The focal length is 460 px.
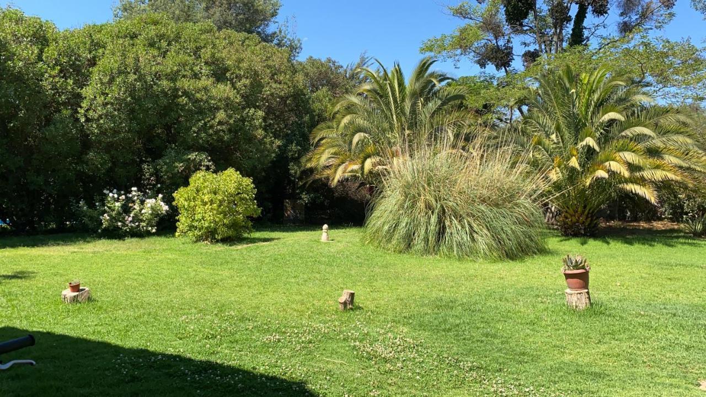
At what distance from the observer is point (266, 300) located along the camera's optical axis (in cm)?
594

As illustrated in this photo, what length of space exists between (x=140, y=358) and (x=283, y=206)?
1585cm

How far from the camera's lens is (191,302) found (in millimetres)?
5730

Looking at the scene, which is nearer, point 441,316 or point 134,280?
point 441,316

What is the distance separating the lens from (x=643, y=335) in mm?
4770

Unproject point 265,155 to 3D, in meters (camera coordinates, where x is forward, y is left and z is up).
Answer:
(15.45, 2.95, 1.46)

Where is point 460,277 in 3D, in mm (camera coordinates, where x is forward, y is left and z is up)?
(7641, -1788, -1310)

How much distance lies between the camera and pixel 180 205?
11.3 meters

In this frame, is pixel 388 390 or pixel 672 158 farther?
pixel 672 158

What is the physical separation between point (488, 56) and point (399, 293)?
61.1 ft

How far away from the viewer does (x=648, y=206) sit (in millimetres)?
16703

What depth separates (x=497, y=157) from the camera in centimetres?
1026

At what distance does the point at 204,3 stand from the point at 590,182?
1013 inches

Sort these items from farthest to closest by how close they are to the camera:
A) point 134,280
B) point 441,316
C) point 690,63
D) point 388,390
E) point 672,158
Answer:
point 690,63 > point 672,158 > point 134,280 > point 441,316 > point 388,390

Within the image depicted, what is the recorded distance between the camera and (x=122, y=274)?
741 cm

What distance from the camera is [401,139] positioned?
12500 millimetres

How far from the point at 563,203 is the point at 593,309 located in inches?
325

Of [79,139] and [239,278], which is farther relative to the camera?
[79,139]

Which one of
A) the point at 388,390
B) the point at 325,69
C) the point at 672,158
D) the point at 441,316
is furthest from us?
the point at 325,69

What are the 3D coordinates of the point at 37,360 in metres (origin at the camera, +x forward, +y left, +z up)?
(3.74, 2.57, -1.32)

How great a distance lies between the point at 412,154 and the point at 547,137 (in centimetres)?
446

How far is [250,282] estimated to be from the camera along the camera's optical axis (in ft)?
23.0

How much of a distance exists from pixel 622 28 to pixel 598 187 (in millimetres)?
12918
